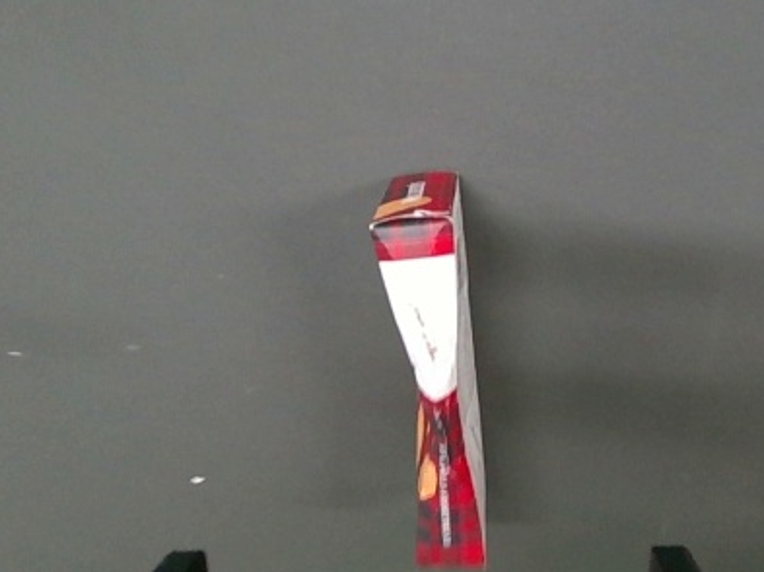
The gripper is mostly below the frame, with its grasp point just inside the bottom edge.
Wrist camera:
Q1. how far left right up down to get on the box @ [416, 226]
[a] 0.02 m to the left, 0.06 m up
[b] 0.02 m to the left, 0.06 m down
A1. [a] 0.02 m to the left, 0.06 m up

